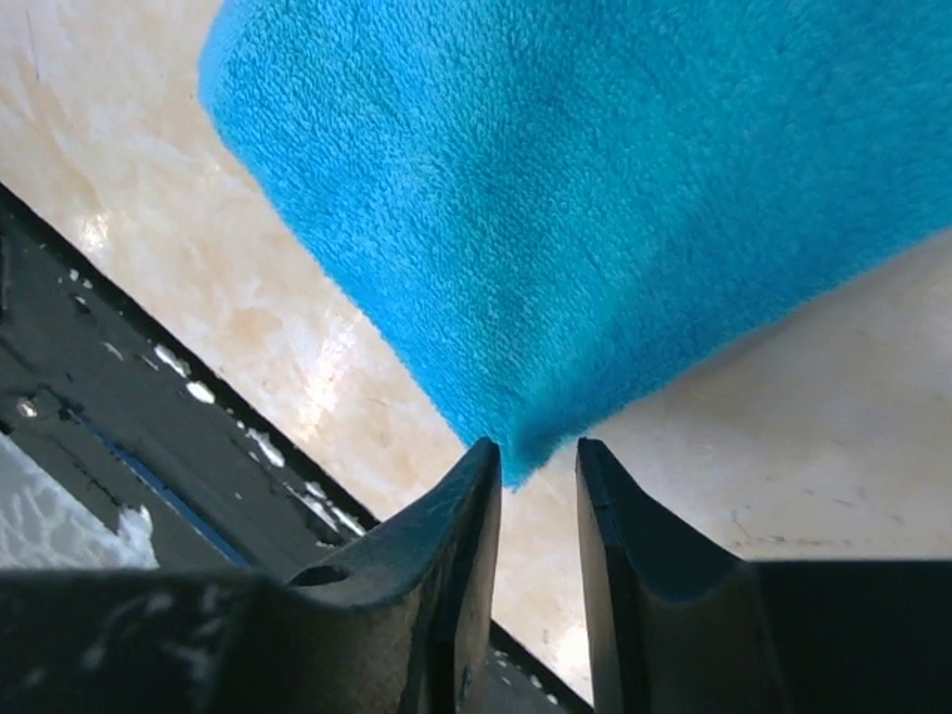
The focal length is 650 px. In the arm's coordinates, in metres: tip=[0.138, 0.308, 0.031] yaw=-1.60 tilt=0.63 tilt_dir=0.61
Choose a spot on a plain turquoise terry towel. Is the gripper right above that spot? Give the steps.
Plain turquoise terry towel: at (577, 179)
Going straight down, the gripper lands at: (555, 434)
Gap right in the picture ≈ 0.004 m
Gap up in the picture ≈ 0.060 m
Picture right, in the arm's axes = (cos(yaw), sin(yaw)) = (cos(-1.60), sin(-1.60)) = (-0.029, -1.000)
Picture up, in the arm's axes = (-sin(yaw), cos(yaw)) = (1.000, -0.029)
Move = gap right × picture right + gap up × picture up = 0.004 × (-0.029, -1.000) + 0.060 × (1.000, -0.029) = (0.060, -0.006) m
Goal = tip + move = (0.138, 0.308) + (0.060, -0.006) = (0.198, 0.302) m
Distance to move = √(0.060² + (-0.006)²) = 0.060 m
Lined up (within 0.02 m)? 0.060 ≥ 0.02, so no
